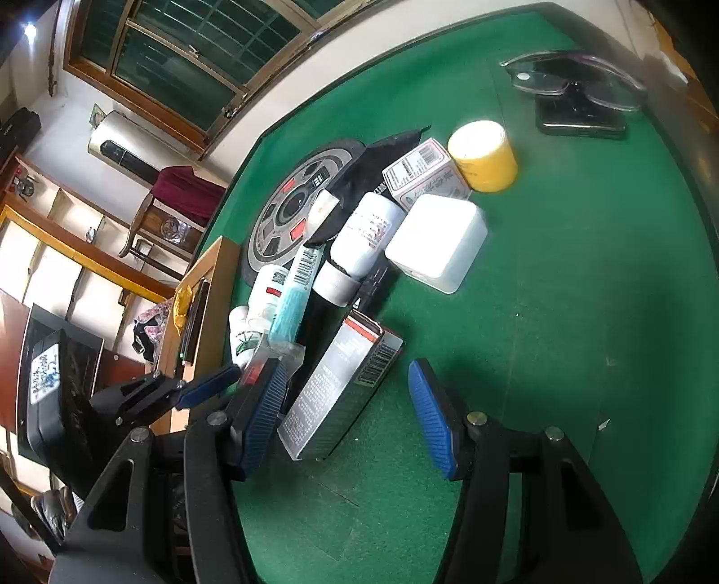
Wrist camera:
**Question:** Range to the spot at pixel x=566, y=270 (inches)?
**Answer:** 4.2 inches

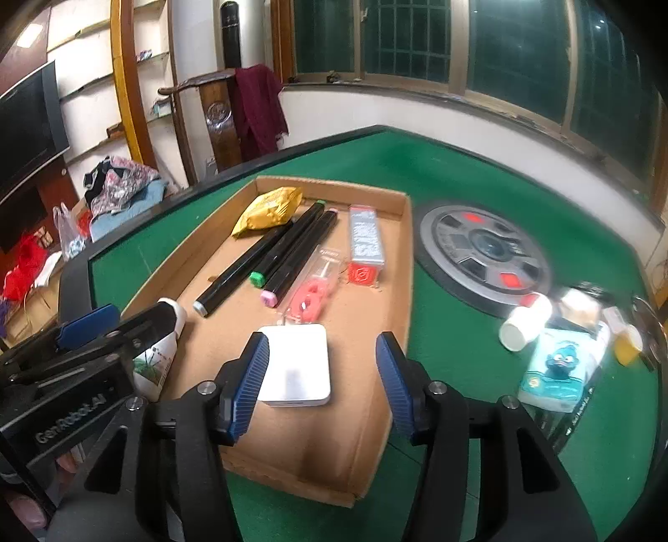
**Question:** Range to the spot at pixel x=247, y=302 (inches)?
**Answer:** 8.2 inches

